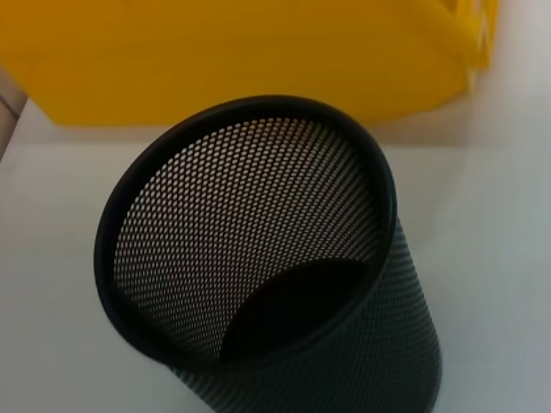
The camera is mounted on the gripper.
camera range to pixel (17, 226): 14.8 inches.
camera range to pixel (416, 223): 12.3 inches.
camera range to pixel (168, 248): 9.9 inches.
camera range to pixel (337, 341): 7.6 inches.
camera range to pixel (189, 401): 11.8 inches.
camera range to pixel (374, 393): 9.0 inches.
